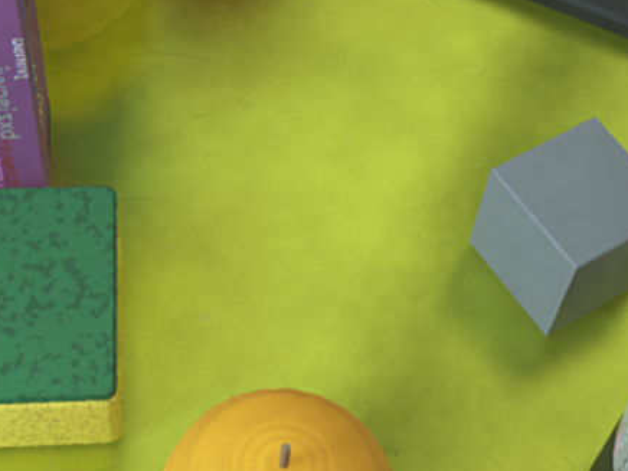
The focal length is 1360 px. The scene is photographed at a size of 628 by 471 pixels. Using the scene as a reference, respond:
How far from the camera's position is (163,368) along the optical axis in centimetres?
41.4

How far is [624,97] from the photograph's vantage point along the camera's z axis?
1.593 ft

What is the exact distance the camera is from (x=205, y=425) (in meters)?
0.35

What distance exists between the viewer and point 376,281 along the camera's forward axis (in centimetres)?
43.6

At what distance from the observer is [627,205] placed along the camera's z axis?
1.340 ft

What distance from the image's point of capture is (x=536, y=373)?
0.42 m

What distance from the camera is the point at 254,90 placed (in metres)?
0.47

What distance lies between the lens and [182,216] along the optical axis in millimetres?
444
